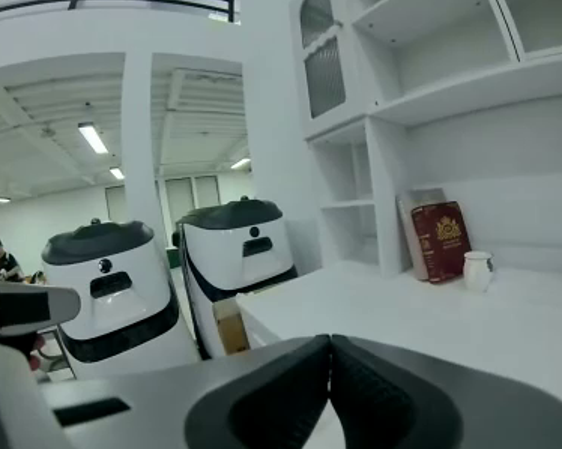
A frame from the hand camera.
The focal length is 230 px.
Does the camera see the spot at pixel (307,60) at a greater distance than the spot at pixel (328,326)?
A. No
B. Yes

B

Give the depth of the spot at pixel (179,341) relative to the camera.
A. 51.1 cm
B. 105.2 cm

B

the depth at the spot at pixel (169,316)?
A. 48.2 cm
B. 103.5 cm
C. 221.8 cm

B

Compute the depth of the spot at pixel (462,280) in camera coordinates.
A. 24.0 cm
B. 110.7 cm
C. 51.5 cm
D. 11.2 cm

C

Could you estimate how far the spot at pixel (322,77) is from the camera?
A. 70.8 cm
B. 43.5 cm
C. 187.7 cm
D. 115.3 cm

A

